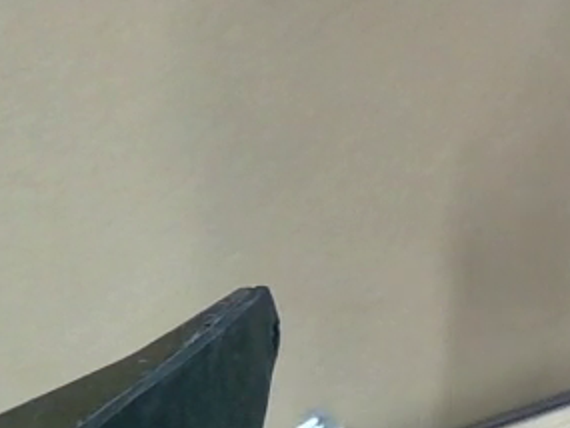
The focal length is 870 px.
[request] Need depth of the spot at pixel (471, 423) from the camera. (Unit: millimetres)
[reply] Approx. 228 millimetres
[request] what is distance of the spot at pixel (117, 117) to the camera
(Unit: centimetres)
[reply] Approx. 24.9 centimetres
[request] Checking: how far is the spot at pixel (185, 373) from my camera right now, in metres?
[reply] Approx. 0.111 metres
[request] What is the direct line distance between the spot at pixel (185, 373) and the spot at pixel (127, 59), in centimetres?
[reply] Approx. 15.3 centimetres
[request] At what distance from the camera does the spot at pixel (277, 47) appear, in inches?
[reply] Approx. 9.4 inches
